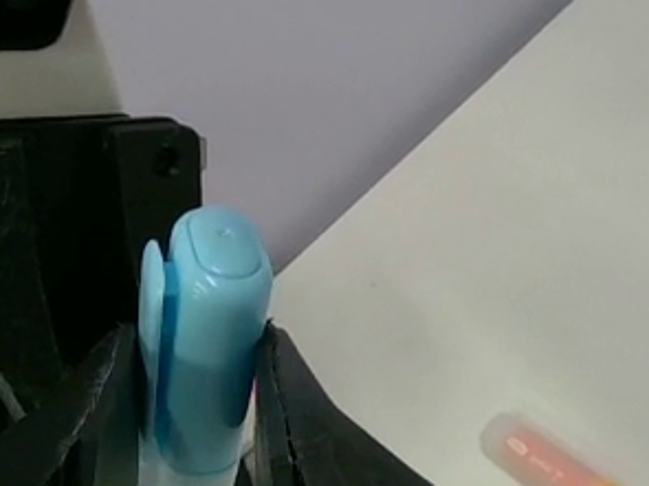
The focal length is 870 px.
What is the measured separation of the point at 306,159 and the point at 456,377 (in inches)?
11.80

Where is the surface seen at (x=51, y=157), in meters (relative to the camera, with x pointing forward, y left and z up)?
(0.197, 0.063, 0.020)

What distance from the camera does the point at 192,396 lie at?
5.38 inches

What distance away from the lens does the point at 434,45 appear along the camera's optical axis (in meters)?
0.718

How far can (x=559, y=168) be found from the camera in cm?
53.3

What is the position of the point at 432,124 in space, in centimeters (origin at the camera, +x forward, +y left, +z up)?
(70.1, -8.4, 9.4)

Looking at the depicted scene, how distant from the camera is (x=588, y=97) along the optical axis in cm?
55.3

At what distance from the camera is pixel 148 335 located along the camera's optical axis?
137mm

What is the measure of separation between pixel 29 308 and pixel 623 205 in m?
0.376

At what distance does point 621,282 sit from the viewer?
453 mm

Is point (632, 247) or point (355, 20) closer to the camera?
point (632, 247)

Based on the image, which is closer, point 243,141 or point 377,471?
point 377,471

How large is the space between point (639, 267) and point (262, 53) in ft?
1.129

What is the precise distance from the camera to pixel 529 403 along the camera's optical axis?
0.445 meters

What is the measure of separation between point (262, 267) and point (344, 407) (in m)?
0.406

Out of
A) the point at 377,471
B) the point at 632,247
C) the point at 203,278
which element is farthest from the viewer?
the point at 632,247

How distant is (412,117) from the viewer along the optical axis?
0.728 m

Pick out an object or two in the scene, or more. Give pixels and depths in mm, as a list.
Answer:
- darker blue cap (210, 311): 130 mm
